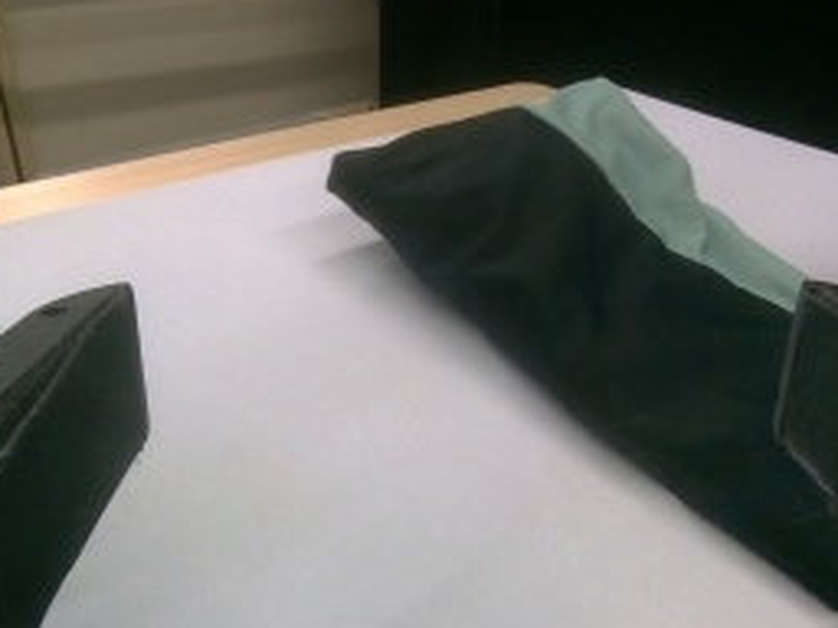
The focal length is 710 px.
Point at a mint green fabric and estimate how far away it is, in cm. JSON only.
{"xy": [590, 112], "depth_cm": 36.0}
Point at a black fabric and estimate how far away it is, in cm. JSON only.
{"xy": [649, 341], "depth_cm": 27.5}
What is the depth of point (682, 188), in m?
0.342
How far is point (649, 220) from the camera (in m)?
0.330
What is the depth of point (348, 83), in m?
1.933
